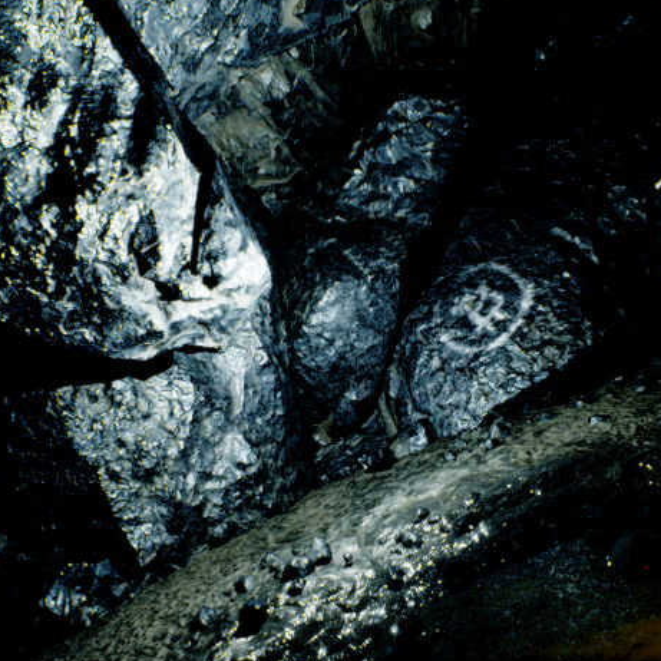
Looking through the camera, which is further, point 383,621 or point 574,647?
point 383,621

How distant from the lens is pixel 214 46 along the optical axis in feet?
16.5

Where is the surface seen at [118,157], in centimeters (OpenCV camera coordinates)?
(-137, -111, 329)

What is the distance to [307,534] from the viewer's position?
5960 mm

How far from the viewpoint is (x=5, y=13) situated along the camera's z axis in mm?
2448

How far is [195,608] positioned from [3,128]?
4274 mm

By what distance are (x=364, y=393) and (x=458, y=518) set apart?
181 inches

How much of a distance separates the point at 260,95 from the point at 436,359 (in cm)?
506

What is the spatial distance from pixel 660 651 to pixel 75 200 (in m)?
4.35

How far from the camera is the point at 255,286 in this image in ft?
17.3

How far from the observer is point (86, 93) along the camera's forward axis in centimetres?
298

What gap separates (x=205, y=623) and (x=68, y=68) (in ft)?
14.0

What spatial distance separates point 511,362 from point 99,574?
6678 millimetres

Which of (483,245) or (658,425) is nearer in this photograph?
(658,425)

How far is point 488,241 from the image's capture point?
8721 mm

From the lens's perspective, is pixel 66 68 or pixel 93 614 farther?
pixel 93 614

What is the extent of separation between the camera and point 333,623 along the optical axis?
12.1 feet

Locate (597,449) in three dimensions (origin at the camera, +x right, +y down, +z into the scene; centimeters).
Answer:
(303, 136, 484)

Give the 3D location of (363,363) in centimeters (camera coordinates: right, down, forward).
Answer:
(66, 67, 879)

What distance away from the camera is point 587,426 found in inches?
226

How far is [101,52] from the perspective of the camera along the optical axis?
2.98 metres

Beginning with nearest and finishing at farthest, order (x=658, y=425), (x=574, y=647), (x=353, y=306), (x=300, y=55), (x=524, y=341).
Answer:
1. (x=574, y=647)
2. (x=658, y=425)
3. (x=300, y=55)
4. (x=524, y=341)
5. (x=353, y=306)

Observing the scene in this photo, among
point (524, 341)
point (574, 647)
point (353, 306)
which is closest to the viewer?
point (574, 647)
